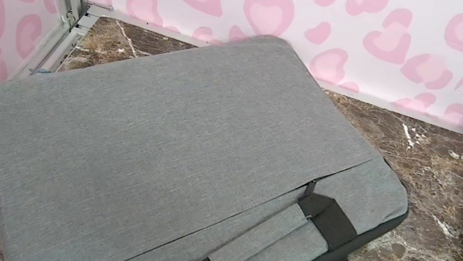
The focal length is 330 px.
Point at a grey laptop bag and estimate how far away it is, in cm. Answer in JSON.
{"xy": [189, 185], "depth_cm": 32.0}
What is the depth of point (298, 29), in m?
0.491
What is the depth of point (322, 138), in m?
0.395
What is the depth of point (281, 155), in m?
0.363
